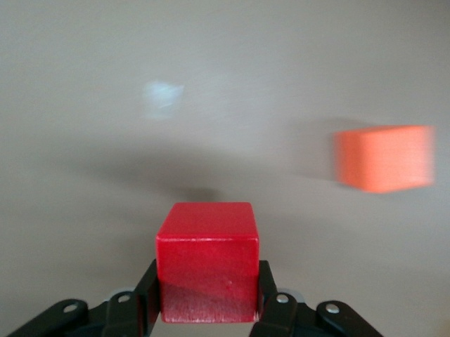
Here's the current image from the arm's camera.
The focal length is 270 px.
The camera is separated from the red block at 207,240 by 13 centimetres.
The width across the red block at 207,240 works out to 5 centimetres.
